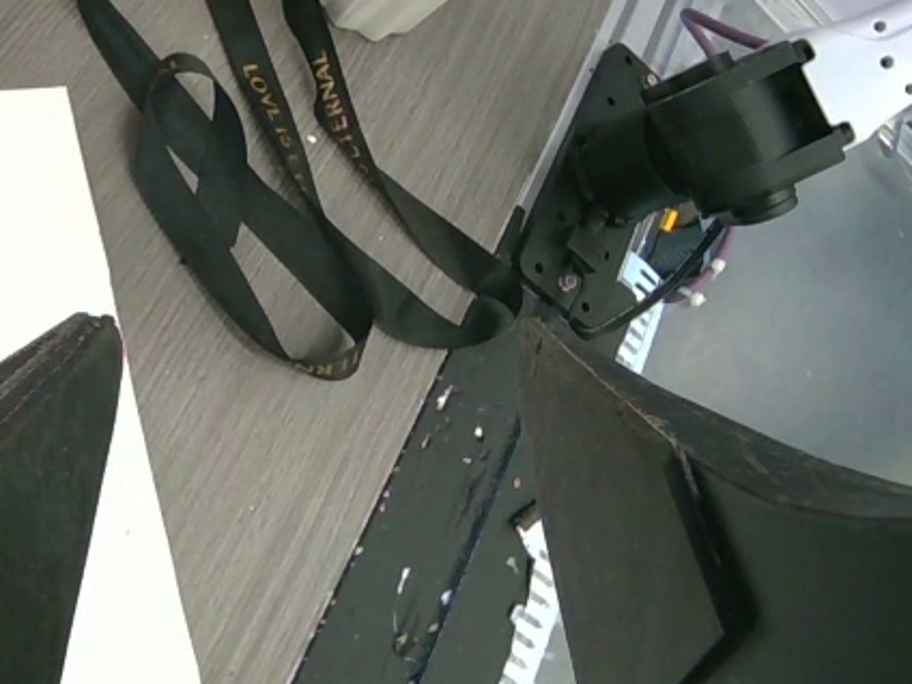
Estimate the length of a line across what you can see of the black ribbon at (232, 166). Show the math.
Actual size ≈ 12.5 cm
Opposite edges: (155, 220), (348, 86)
Apparent size = sqrt((348 - 155)^2 + (220 - 86)^2) = 235 px
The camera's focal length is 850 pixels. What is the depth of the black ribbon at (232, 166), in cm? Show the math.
Distance from the camera = focal length * actual size / apparent size = 850 * 12.5 / 235 = 45.2 cm
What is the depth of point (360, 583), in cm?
40.7
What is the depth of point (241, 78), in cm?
43.8
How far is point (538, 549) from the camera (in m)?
0.458
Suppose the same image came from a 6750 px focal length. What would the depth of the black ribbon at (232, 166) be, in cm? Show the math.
Distance from the camera = focal length * actual size / apparent size = 6750 * 12.5 / 235 = 359.0 cm
